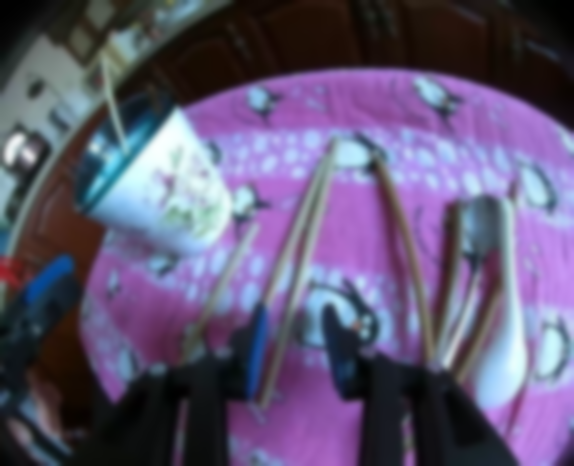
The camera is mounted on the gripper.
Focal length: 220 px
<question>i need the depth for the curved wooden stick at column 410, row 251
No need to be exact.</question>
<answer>13 cm</answer>
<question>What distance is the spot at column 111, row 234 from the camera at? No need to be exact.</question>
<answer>29 cm</answer>
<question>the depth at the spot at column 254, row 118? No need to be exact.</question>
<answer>23 cm</answer>
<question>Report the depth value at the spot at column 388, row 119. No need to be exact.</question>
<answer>17 cm</answer>
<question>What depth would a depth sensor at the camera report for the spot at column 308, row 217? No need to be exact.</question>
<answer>17 cm</answer>
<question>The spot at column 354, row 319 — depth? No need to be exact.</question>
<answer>13 cm</answer>
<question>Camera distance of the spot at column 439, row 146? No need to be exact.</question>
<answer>15 cm</answer>
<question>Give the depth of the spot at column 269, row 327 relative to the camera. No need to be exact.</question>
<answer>15 cm</answer>
